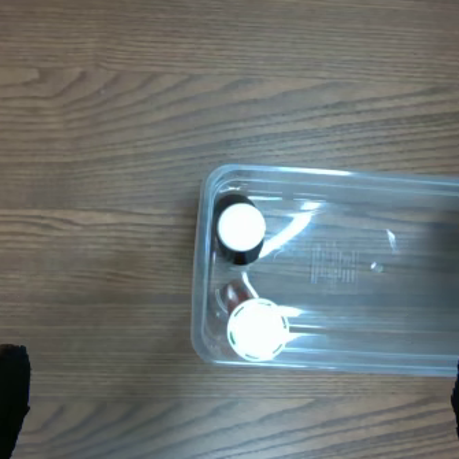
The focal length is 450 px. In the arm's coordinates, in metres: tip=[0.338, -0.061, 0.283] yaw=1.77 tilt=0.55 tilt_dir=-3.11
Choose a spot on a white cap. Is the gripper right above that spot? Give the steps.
White cap: pixel (258, 328)
Spot straight below the gripper: (204, 283)
Error right in the picture ≈ 0.025 m
Error up in the picture ≈ -0.015 m
Picture right, in the arm's axes = (cos(yaw), sin(yaw)) = (cos(1.77), sin(1.77)) = (-0.198, 0.980)
Picture up, in the arm's axes = (-sin(yaw), cos(yaw)) = (-0.980, -0.198)
Move = error right · picture right + error up · picture up = 0.025 · (-0.198, 0.980) + (-0.015) · (-0.980, -0.198) = (0.010, 0.027) m
Goal = tip + move = (0.338, -0.061) + (0.010, 0.027) = (0.348, -0.034) m
Distance to move = √(0.010² + 0.027²) = 0.029 m
Lined up (within 0.02 m)? 0.029 ≥ 0.02, so no
